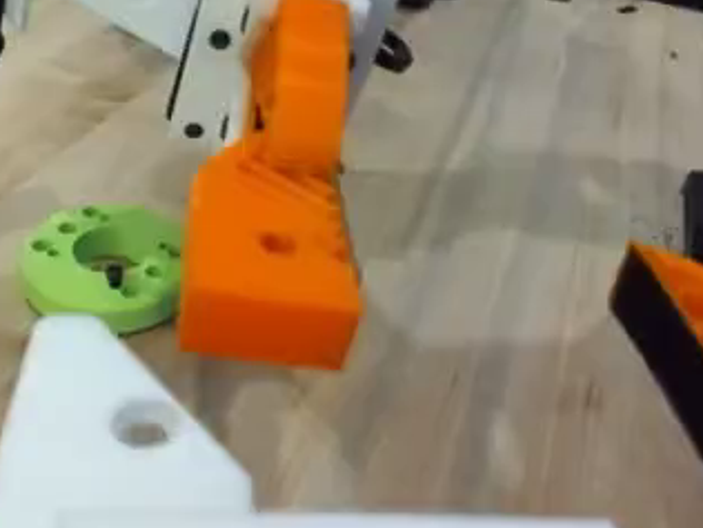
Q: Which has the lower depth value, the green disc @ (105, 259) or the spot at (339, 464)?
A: Going with the spot at (339, 464).
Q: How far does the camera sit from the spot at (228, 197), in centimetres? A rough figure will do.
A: About 19 centimetres.
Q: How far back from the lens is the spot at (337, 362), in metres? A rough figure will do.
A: Looks like 0.18 metres.
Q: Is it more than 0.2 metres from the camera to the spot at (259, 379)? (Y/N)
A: Y
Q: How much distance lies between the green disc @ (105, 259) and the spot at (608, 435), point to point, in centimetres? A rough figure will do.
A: Around 26 centimetres, point to point.
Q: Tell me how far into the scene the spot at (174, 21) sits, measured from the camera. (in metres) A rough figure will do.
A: 0.30 metres from the camera.
